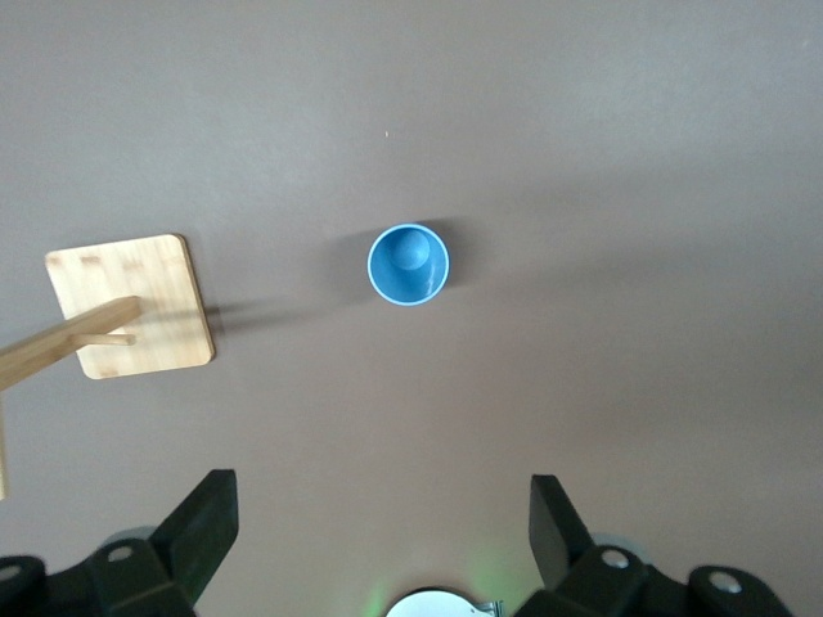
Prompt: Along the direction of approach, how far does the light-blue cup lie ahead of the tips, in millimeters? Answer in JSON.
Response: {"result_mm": 420}

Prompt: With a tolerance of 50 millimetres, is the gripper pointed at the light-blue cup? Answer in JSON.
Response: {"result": false}

